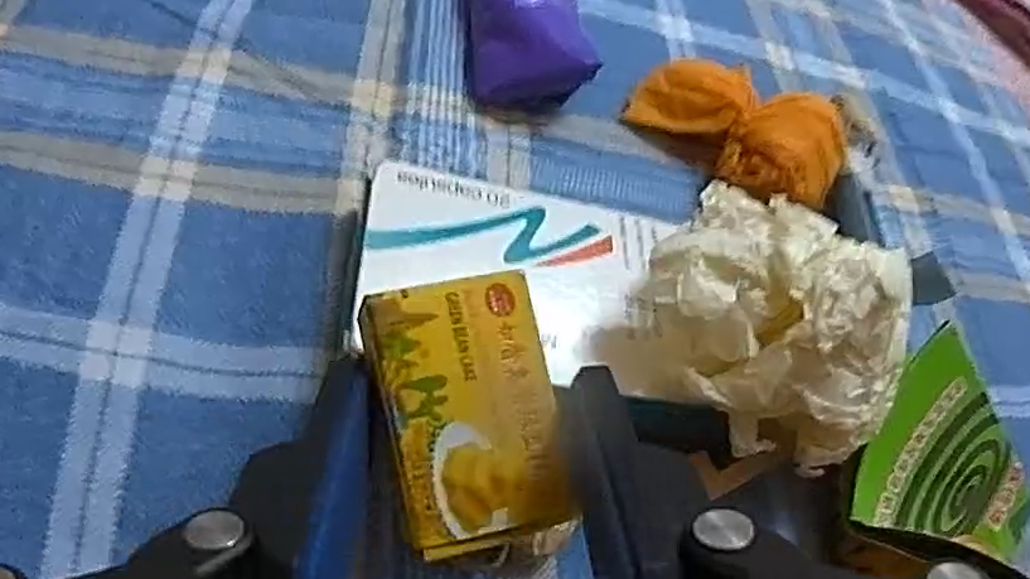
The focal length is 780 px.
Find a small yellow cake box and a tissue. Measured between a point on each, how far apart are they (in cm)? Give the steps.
Small yellow cake box: at (458, 356), depth ~ 11.6 cm
Tissue: at (779, 317), depth ~ 13.4 cm
Offset across the image ~ 5.8 cm
Depth offset = 13.4 - 11.6 = 1.8 cm
Straight-line distance = sqrt(offset across the image**2 + depth offset**2) = sqrt(5.8**2 + 1.8**2) = 6.1 cm
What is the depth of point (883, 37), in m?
0.336
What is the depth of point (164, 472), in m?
0.129
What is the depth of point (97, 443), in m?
0.128
